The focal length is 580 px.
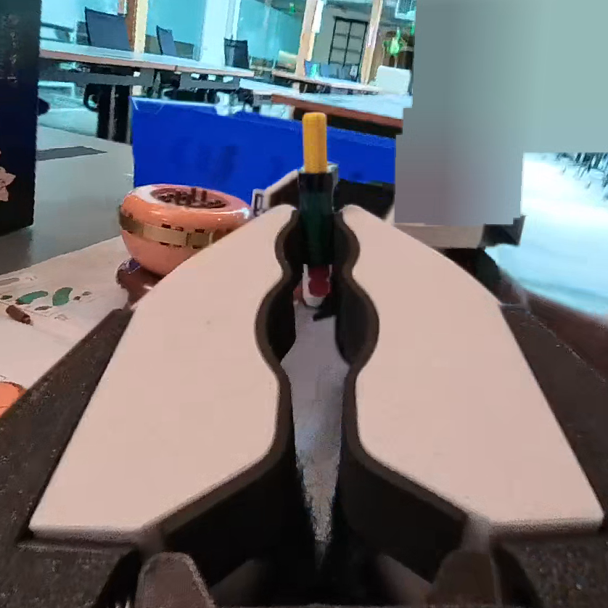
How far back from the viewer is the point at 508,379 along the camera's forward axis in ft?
0.268

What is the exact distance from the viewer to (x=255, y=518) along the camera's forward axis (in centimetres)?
7.4

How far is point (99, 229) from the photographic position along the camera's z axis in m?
0.506

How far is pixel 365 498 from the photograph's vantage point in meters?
0.075

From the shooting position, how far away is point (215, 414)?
79mm

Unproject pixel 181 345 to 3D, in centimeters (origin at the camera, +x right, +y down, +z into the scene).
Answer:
(-1.8, 0.6, 9.0)

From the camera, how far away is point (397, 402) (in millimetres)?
79

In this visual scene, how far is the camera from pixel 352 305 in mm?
103

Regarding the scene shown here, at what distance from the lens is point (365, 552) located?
0.181m

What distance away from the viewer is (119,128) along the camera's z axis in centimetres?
354.3

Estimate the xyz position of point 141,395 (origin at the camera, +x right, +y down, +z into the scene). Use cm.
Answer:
(-2.2, 1.2, 8.2)
